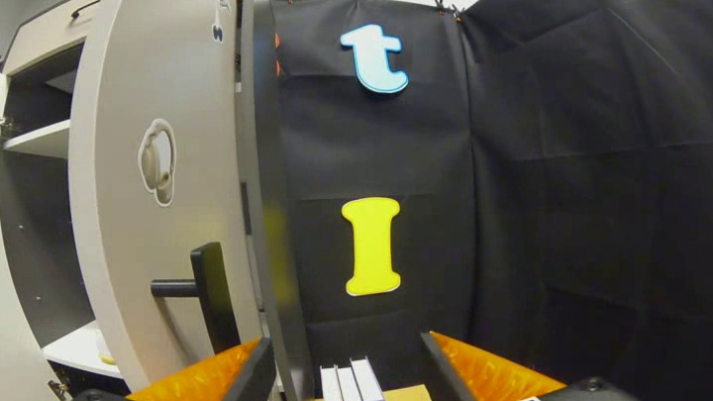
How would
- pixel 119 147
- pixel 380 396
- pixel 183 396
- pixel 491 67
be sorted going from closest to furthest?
pixel 183 396
pixel 119 147
pixel 380 396
pixel 491 67

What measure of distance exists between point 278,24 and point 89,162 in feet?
3.323

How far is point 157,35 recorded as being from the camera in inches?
5.16

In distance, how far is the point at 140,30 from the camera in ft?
0.358

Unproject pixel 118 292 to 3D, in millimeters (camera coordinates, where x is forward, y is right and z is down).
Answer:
(92, -91, 41)

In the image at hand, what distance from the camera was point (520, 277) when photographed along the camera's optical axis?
0.802 m

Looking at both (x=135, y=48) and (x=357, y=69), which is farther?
(x=357, y=69)

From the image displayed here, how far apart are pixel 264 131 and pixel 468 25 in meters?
0.984

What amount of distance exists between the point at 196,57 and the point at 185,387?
250 millimetres

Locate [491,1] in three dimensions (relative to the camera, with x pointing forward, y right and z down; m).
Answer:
(0.791, 0.469, -0.751)

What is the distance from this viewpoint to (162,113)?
5.92 inches

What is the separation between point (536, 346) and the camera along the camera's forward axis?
69.9 cm

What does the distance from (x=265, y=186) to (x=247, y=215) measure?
0.182ft

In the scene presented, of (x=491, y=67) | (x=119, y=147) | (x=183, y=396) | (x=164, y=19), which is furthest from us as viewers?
(x=491, y=67)

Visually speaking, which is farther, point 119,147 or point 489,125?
point 489,125

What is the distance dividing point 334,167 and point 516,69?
0.638m

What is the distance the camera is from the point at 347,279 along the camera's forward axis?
0.913m

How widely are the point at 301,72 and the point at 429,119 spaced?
1.421 ft

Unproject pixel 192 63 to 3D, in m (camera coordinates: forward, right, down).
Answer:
(0.198, -0.123, -0.119)

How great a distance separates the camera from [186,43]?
17.9 cm

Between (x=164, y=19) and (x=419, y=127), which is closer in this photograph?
(x=164, y=19)

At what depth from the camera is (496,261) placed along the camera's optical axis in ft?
2.971

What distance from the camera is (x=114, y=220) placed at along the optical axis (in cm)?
9.8
